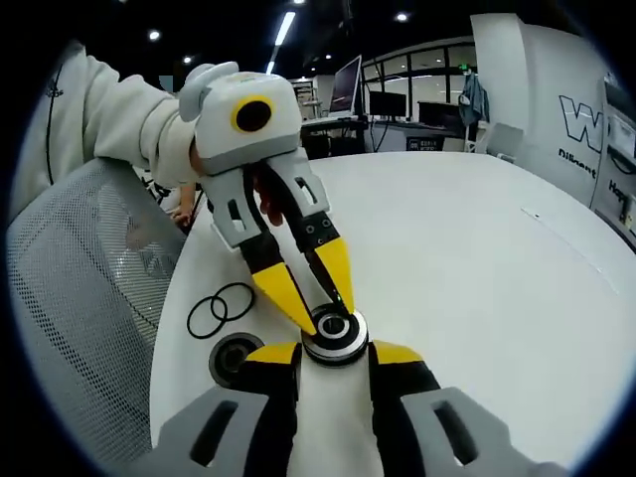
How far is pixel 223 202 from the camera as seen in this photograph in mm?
121

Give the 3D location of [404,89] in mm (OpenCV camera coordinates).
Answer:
(1539, -3021, 3094)

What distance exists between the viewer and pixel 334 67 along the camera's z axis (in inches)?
153.59

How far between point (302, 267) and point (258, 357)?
4.71 inches

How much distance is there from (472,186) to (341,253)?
408mm

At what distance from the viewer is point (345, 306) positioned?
12.8 cm

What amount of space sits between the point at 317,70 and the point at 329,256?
19.300 feet

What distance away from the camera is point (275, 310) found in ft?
0.527

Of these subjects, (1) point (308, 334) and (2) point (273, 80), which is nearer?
(2) point (273, 80)

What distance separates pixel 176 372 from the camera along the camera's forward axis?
4.22 inches

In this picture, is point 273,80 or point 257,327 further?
point 257,327

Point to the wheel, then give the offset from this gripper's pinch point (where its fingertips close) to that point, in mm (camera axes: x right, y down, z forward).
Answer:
(335, 337), offset (1, -6, -9)

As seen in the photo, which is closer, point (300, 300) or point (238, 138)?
point (238, 138)

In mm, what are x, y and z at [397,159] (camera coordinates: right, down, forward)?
(202, -241, 544)

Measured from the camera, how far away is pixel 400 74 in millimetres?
2974

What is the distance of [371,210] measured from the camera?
289 millimetres

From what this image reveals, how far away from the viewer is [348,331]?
11.9 centimetres

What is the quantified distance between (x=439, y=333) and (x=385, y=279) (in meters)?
0.069
